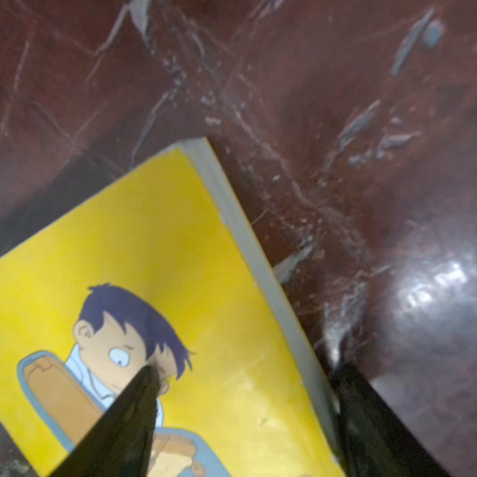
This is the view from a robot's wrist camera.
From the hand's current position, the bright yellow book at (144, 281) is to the left.
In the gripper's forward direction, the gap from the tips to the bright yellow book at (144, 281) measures 6 millimetres.
